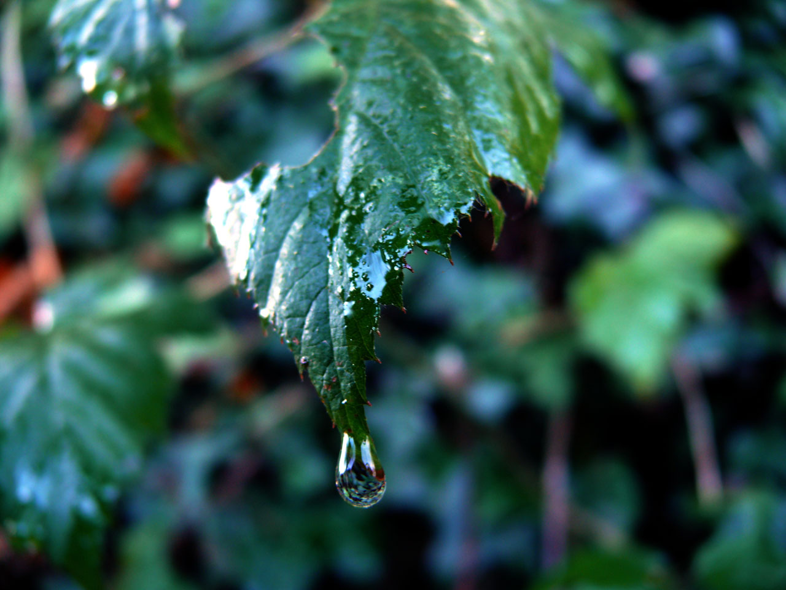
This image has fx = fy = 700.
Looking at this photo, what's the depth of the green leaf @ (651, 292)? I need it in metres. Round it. I'd say 0.20 m.
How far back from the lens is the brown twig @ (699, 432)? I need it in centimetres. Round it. Somewhere near 20 cm.
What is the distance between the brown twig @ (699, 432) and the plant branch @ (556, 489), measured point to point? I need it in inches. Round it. 2 in
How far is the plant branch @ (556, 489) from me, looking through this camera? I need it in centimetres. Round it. That's 21 cm.
